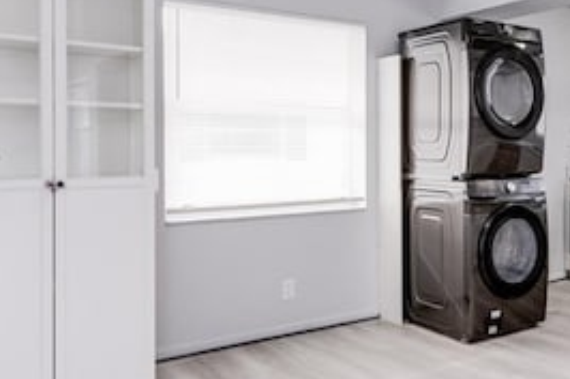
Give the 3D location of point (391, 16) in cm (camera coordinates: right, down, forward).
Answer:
(74, -119, 440)

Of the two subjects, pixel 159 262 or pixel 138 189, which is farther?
pixel 159 262

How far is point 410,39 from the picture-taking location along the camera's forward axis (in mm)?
4187

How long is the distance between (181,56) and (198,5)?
1.00 feet

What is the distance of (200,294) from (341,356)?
2.84 ft

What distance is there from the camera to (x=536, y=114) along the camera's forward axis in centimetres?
388

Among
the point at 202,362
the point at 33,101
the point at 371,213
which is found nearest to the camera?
the point at 33,101

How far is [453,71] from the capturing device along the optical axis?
12.5 ft

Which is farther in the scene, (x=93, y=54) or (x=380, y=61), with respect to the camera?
(x=380, y=61)

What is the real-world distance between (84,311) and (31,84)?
1.01m

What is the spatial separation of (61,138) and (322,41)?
6.31ft

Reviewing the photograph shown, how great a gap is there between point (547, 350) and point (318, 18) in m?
2.43

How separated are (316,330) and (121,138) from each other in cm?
177

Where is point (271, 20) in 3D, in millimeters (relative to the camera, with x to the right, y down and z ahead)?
(-64, -1036, 4040)

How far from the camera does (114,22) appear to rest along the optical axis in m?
3.23

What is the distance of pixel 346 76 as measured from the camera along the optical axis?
172 inches

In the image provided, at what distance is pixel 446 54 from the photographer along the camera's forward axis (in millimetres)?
3840

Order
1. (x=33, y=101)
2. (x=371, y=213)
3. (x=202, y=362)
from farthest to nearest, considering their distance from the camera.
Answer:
1. (x=371, y=213)
2. (x=202, y=362)
3. (x=33, y=101)

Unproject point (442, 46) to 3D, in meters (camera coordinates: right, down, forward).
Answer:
(0.97, -0.88, 3.87)

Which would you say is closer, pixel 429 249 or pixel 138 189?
pixel 138 189

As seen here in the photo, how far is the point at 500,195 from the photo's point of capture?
150 inches

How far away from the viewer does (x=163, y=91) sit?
375 centimetres

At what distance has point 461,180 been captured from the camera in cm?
376
